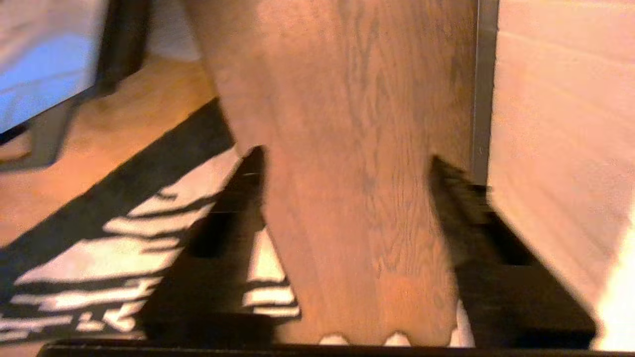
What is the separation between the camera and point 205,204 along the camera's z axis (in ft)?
2.13

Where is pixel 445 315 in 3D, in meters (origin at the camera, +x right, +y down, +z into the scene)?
(0.321, 0.341, 0.799)

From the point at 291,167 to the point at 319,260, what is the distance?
0.790 ft

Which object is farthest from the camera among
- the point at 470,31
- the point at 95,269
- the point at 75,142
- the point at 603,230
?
the point at 95,269

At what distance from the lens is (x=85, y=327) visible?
0.90m

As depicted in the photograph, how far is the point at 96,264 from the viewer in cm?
75.9

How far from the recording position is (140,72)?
526 millimetres

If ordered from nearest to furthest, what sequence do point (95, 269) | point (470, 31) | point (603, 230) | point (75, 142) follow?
point (603, 230)
point (470, 31)
point (75, 142)
point (95, 269)

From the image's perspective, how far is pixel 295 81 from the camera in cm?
52.3

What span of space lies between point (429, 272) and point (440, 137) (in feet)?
1.10

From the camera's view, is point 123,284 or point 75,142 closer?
point 75,142

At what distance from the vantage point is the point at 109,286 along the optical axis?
0.80 metres

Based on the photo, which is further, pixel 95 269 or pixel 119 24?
pixel 95 269

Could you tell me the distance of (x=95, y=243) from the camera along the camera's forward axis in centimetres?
72.3

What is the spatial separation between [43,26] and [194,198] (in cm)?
41.0

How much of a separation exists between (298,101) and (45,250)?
71.2 cm

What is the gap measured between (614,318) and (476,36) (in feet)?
1.28

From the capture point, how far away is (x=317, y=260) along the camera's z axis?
2.370ft

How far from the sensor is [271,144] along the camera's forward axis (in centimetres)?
58.3

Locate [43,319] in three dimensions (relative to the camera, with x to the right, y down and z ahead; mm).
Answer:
(-786, 398, 903)

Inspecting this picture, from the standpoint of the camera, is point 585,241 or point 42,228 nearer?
point 585,241

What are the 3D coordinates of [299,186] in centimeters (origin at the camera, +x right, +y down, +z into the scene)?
(-3.8, 1.2, 62.6)

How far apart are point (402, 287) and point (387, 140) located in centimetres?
38.6
